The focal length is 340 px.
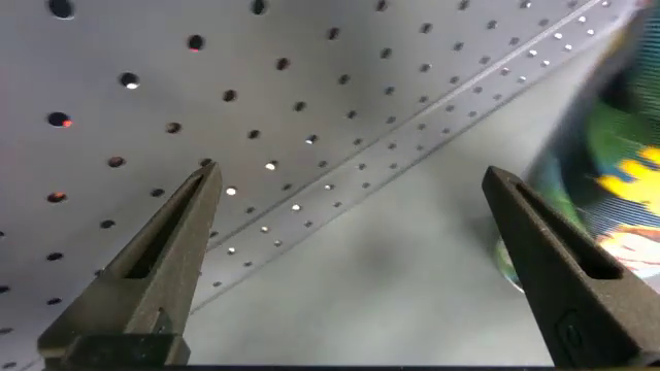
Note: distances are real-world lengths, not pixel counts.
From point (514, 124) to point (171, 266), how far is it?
0.862ft

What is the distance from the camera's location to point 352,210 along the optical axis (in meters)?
0.260

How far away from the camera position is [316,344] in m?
0.217

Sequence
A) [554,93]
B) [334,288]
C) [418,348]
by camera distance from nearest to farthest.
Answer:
[418,348] < [334,288] < [554,93]

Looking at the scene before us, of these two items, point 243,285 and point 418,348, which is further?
point 243,285

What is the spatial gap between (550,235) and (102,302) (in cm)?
10.9

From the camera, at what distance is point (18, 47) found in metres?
0.092

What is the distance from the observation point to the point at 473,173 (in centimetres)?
25.2

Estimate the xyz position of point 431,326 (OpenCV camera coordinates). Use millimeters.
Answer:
(63, 81, 208)

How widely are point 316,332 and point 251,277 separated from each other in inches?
2.50

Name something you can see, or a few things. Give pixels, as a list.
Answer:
- green can (608, 196)

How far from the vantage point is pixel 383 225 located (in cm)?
24.9

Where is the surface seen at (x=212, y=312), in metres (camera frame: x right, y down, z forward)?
(-0.082, 0.086, 0.246)

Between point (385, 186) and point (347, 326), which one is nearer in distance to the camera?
point (347, 326)

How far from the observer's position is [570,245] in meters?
0.091

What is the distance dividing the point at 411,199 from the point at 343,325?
0.101 metres

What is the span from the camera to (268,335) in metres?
0.227

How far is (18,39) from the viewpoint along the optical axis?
3.61 inches
